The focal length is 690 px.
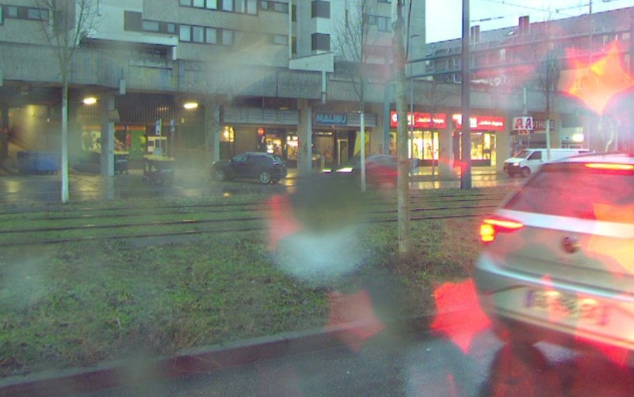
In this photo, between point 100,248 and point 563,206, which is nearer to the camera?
point 563,206

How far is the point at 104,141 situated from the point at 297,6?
92.3 ft

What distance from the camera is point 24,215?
1145 cm

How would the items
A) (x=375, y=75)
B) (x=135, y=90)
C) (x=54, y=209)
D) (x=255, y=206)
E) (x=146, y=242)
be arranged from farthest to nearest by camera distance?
(x=375, y=75) > (x=135, y=90) > (x=255, y=206) > (x=54, y=209) > (x=146, y=242)

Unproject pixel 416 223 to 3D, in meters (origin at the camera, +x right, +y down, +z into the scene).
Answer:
(1.57, 0.37, 11.79)

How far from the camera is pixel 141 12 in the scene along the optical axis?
169ft

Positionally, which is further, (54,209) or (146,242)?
(54,209)

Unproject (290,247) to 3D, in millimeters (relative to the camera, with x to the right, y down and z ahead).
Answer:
(-367, 593, 8899)

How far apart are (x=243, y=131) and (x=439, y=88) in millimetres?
15203

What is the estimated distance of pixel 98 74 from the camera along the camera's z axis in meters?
34.8

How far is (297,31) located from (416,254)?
55.5 meters

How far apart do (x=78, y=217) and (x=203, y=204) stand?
11.0 ft

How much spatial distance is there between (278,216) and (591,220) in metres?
8.34

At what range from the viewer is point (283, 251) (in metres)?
8.59

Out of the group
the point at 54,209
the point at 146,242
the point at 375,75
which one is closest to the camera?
the point at 146,242

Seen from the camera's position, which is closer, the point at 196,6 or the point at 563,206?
the point at 563,206

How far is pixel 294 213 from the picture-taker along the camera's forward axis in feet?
42.2

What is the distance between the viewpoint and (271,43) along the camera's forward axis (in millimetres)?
59421

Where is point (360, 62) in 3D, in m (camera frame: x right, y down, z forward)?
(1.34, -4.24, 22.61)

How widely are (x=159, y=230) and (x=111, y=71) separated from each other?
2910 centimetres

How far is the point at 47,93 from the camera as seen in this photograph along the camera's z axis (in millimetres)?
43759

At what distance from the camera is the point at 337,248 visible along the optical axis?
9.12m

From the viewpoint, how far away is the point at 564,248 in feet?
14.5
